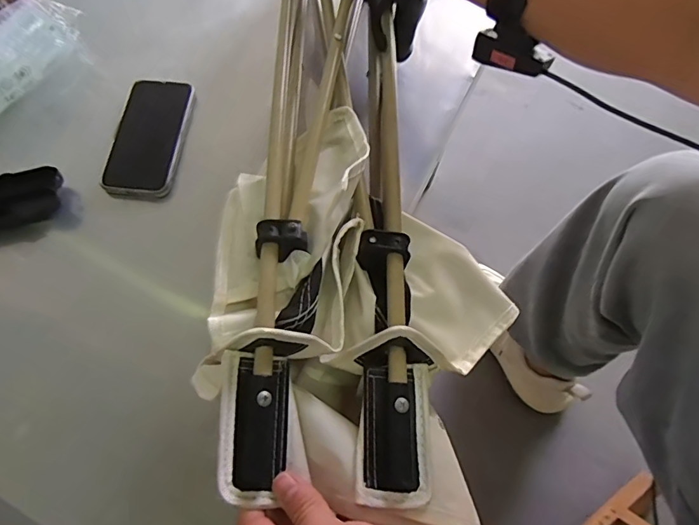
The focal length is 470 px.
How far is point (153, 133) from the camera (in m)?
0.521
